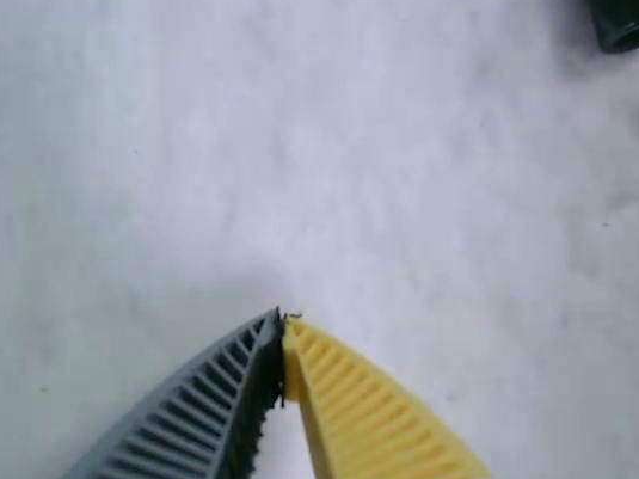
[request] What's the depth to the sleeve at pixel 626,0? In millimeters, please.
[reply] Around 129 millimeters.
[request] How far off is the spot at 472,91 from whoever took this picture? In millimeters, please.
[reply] Around 142 millimeters.
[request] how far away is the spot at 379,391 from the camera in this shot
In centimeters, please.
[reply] Around 10.2 centimeters.
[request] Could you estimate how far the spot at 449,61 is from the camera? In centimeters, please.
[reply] Around 14.3 centimeters.
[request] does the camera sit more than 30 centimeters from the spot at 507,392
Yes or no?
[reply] No.
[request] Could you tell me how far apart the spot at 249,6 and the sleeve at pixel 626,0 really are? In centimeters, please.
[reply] Around 9.4 centimeters.
